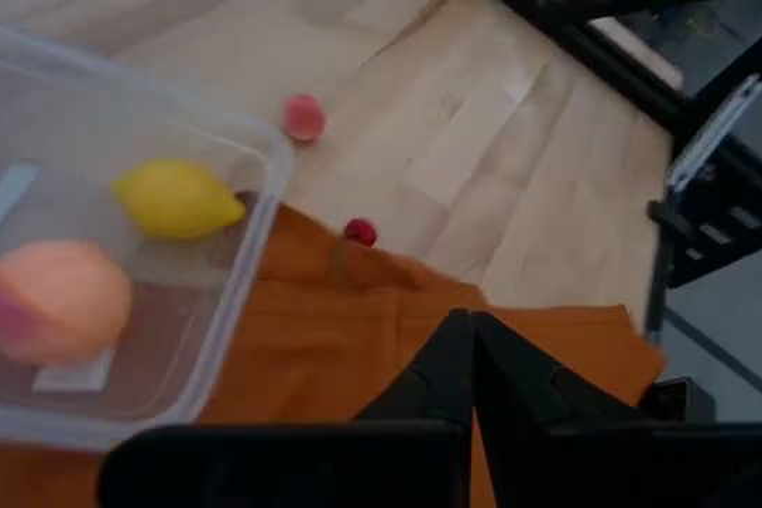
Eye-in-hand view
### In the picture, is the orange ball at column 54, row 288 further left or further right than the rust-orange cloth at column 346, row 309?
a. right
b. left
b

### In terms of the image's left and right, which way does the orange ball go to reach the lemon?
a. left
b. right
b

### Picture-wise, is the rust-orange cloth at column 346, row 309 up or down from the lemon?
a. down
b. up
a

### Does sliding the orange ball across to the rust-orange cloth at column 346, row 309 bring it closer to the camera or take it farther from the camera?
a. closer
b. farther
b

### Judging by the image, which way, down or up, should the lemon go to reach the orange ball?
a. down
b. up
a

